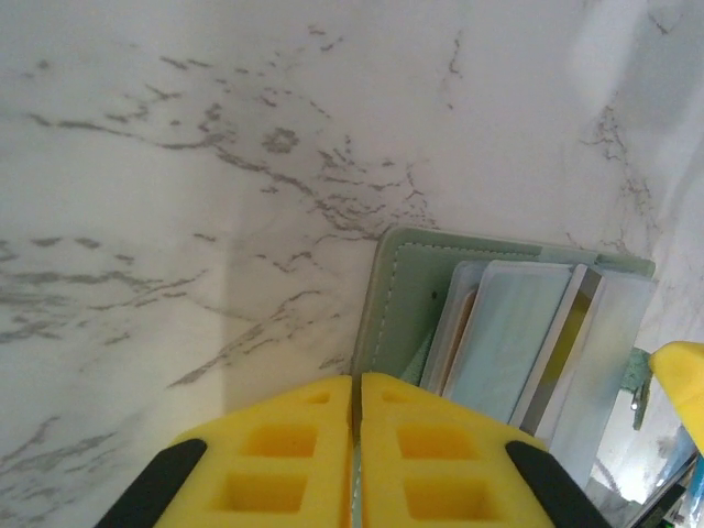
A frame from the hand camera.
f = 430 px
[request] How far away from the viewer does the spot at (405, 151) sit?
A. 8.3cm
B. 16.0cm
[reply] A.
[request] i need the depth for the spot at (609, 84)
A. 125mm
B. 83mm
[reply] A.
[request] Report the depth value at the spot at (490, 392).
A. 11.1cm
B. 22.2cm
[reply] A.
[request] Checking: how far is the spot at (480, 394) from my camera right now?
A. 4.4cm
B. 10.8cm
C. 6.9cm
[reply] B.
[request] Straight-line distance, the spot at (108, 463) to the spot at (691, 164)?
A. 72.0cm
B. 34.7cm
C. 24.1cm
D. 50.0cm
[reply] C.
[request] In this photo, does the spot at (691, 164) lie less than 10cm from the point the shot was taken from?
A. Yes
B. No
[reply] B.
